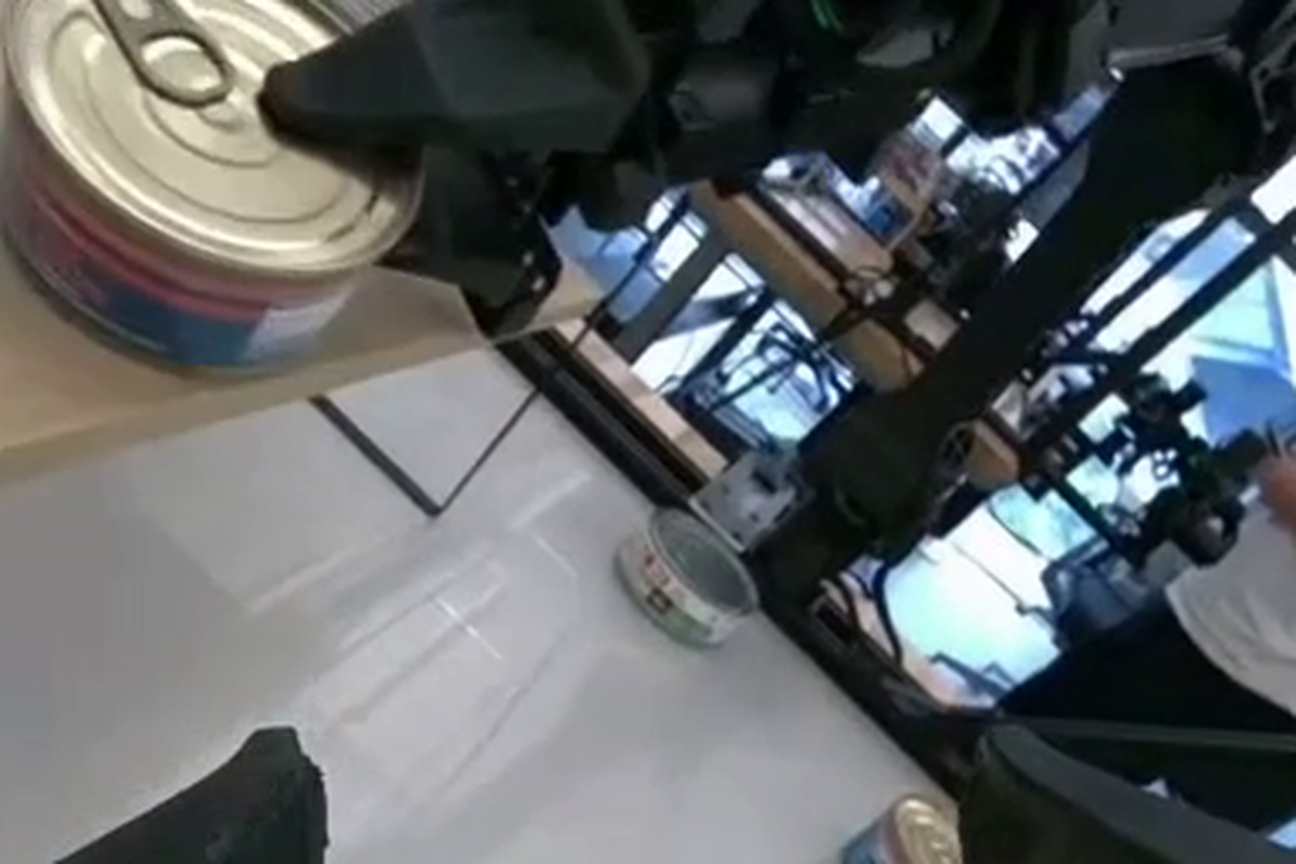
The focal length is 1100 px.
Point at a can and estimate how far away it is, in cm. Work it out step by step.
Location: (197, 231)
Edges: (1, 173), (420, 173)
Span in pixels = 420 − 1 = 419 px
Physical span ≈ 8.9 cm
Depth = focal length × physical span / span in pixels = 1100 × 8.9 / 419 = 23.4 cm
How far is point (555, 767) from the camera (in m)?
0.500
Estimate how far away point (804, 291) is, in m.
1.901
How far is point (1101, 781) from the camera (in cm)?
9.0
